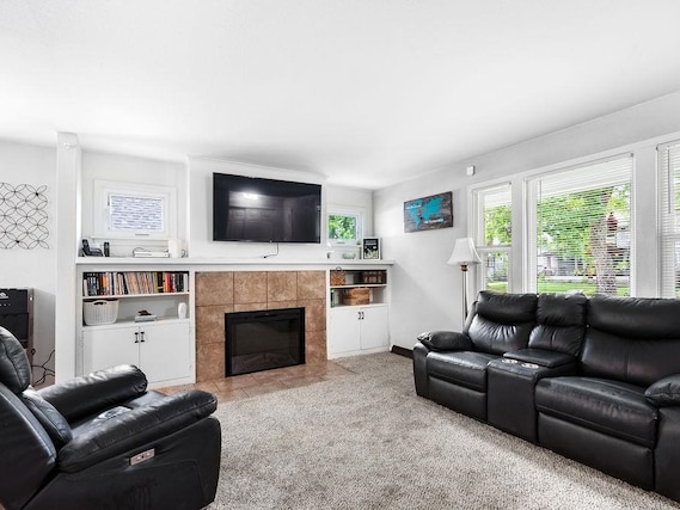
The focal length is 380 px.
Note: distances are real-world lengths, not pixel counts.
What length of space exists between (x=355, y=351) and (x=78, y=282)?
11.1ft

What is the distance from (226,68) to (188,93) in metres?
0.53

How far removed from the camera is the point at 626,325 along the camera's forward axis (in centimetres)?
267

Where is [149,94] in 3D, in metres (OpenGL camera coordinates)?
(-1.40, 1.18, -2.89)

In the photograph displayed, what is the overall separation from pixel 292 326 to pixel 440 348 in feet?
7.13

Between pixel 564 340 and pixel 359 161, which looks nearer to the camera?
pixel 564 340

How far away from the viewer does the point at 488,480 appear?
2.18 metres

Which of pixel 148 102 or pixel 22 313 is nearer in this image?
pixel 148 102

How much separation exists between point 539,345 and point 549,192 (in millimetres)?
1551

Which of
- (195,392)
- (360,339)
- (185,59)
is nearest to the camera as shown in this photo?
(195,392)

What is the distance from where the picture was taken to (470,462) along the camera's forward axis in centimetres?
238

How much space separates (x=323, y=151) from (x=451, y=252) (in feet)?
6.58

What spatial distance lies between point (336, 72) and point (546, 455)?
287 centimetres

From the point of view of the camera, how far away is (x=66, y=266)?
3.74 m

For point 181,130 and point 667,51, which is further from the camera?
point 181,130

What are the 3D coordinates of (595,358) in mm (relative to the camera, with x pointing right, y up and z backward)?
(1886, -767, -2755)

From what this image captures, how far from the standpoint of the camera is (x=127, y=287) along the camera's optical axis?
410 cm

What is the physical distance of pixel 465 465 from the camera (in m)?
2.36

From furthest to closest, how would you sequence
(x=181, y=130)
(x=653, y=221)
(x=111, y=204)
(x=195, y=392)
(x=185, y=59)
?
(x=111, y=204) > (x=181, y=130) > (x=653, y=221) > (x=185, y=59) > (x=195, y=392)

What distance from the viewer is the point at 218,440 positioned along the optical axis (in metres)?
1.95

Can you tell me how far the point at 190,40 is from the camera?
2.19 metres

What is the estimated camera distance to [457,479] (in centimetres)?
220

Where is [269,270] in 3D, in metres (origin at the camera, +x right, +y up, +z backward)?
(-0.87, -0.19, -4.79)
